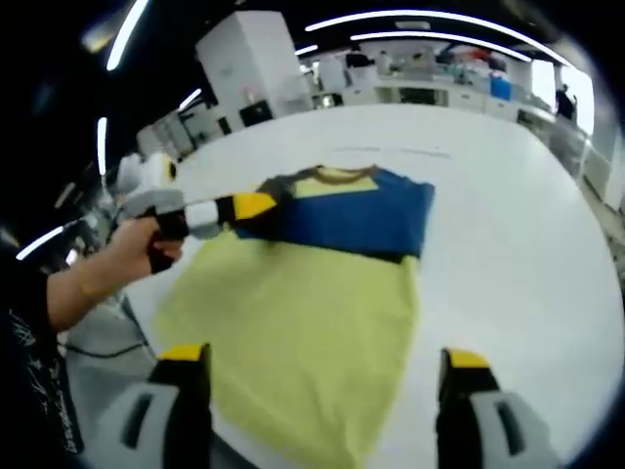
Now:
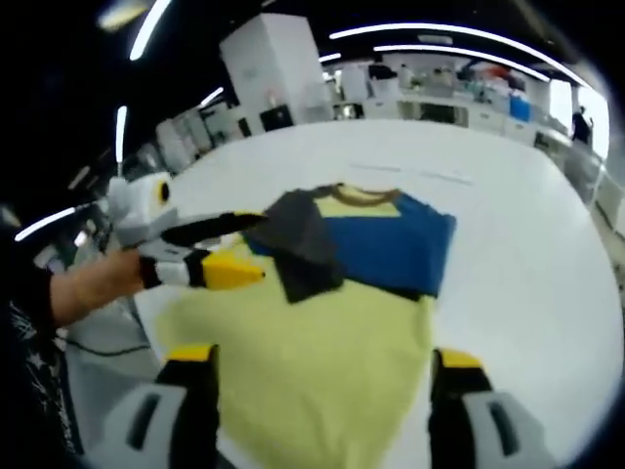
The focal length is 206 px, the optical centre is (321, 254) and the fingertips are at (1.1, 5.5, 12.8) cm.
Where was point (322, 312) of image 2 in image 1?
[311, 285]
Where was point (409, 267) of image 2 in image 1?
[389, 233]
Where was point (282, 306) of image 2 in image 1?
[273, 284]
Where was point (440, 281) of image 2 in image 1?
[422, 244]
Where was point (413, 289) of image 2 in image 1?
[394, 252]
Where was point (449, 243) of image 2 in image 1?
[429, 209]
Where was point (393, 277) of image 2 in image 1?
[374, 243]
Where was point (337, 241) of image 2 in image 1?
[319, 217]
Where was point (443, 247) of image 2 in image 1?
[423, 212]
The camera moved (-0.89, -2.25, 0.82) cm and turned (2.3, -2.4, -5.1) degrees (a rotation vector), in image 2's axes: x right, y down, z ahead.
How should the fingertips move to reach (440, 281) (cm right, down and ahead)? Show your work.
In image 1: (422, 244)
Lens distortion: too large to triangulate
Estimated depth ≈ 19.8 cm
Right of the camera ≈ 13.2 cm
Down from the camera ≈ 3.0 cm
Offset = (right, down, depth) - fingertips = (13.2, 3.0, 19.8) - (1.1, 5.5, 12.8) = (12.1, -2.5, 7.0) cm
If I closed now, would that point be between the fingertips? no
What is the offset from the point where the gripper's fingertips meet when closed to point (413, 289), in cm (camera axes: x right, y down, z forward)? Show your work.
In image 1: (394, 252)
Lens distortion: too large to triangulate
Estimated depth ≈ 20.4 cm
Right of the camera ≈ 10.0 cm
Down from the camera ≈ 3.8 cm
Offset = (right, down, depth) - fingertips = (10.0, 3.8, 20.4) - (1.1, 5.5, 12.8) = (8.9, -1.7, 7.6) cm
If I closed now, would that point be between the fingertips? no
